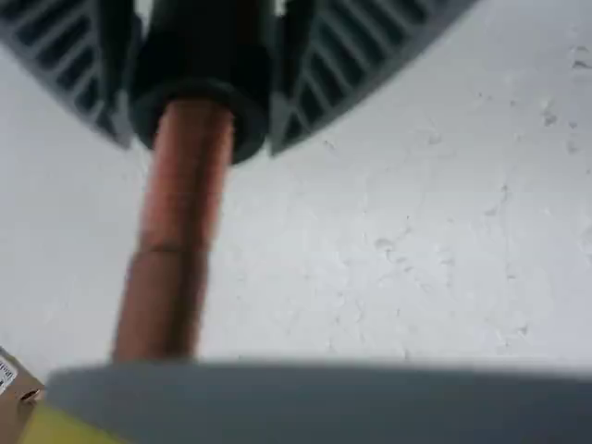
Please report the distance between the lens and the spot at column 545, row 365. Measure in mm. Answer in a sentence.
Looking through the camera, the spot at column 545, row 365 is about 258 mm away.
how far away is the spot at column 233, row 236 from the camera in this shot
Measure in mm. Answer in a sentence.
The spot at column 233, row 236 is at a depth of 303 mm.
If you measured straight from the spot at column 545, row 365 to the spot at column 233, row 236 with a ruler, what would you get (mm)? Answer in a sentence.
distance from the spot at column 545, row 365 to the spot at column 233, row 236 is roughly 219 mm
